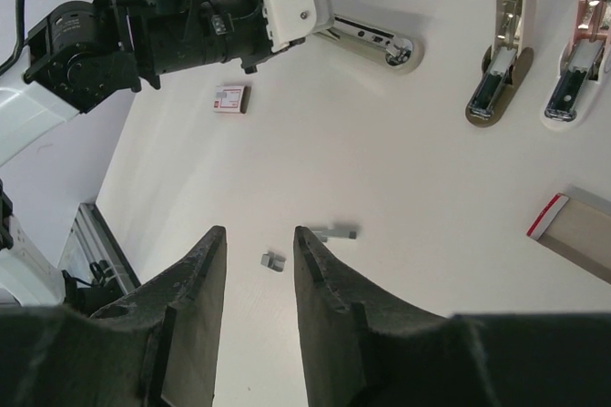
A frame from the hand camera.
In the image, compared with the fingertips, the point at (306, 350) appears lower.
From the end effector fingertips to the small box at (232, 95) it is 0.44 meters.
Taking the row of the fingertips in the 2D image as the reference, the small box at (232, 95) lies above it.
